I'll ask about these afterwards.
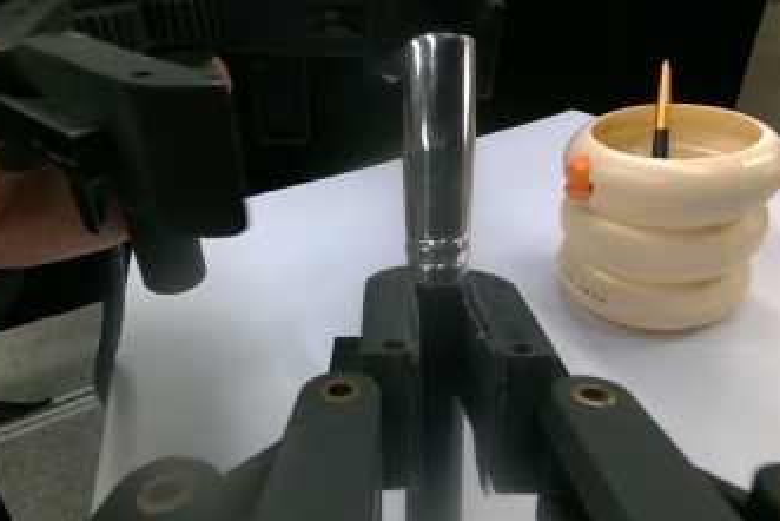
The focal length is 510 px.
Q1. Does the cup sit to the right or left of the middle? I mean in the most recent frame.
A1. Right.

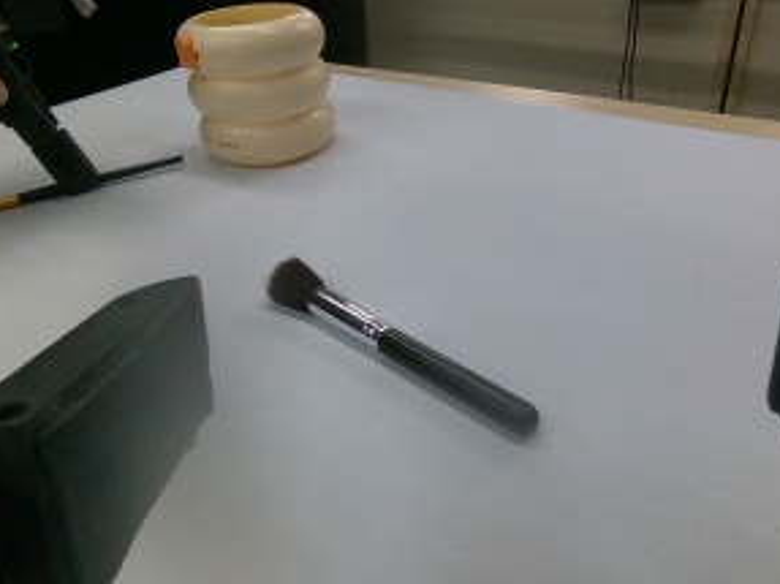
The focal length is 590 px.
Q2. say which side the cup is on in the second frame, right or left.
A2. Left.

